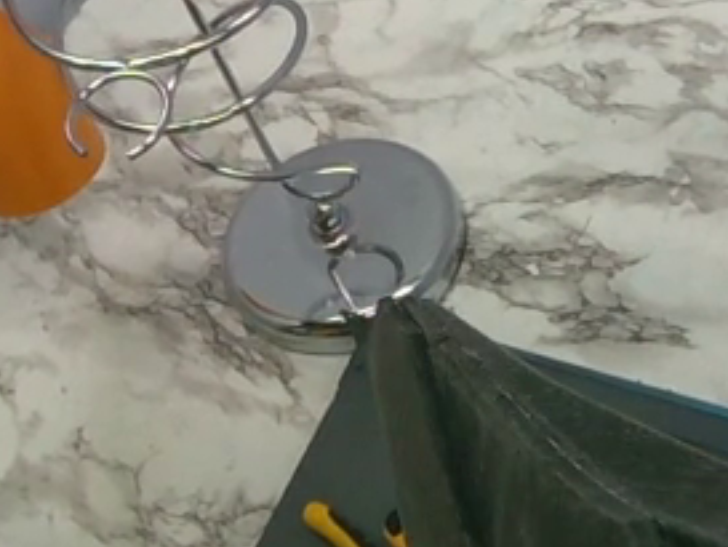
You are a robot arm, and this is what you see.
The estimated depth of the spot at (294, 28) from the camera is 771 millimetres.
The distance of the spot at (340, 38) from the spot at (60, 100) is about 287 millimetres.
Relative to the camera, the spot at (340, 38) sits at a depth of 751 millimetres.
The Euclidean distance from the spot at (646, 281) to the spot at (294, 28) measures 334 millimetres.
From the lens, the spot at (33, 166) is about 512 millimetres away.
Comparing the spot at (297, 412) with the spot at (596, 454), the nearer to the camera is the spot at (596, 454).
